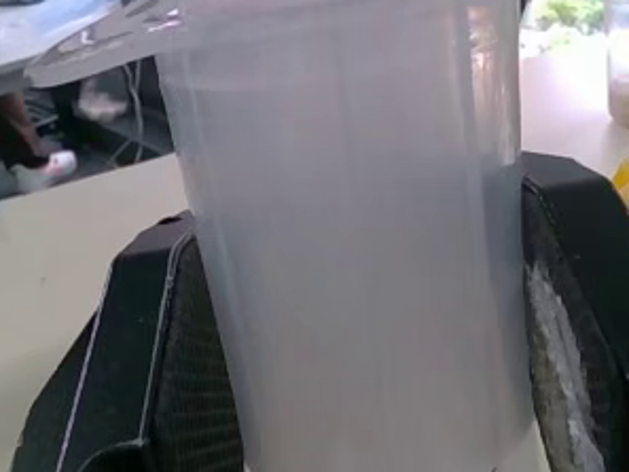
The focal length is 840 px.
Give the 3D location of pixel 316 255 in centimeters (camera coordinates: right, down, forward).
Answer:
(0.0, 0.2, 7.8)

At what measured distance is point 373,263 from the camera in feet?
0.26

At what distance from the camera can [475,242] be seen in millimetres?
80

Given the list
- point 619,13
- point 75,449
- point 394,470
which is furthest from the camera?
point 619,13

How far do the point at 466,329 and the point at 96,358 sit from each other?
1.38 inches

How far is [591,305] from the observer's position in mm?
66

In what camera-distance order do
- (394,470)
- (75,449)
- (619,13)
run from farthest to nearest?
(619,13) > (394,470) > (75,449)

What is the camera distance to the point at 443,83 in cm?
7.4

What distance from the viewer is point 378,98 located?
2.86 inches

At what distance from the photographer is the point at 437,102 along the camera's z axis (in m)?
0.07

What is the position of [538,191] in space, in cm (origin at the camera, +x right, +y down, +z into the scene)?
(2.2, -0.4, 8.2)

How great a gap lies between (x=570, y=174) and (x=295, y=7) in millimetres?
33

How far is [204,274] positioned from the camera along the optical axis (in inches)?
3.39

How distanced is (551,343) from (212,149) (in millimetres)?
36

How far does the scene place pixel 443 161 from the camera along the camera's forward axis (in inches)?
2.99

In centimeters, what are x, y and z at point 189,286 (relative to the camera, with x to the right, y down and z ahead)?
(-1.2, 0.5, 8.1)

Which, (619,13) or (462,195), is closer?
(462,195)

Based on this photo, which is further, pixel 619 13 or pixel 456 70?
pixel 619 13

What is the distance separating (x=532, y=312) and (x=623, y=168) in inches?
13.41

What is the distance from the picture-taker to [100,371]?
0.225 feet

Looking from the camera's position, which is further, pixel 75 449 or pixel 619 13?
pixel 619 13
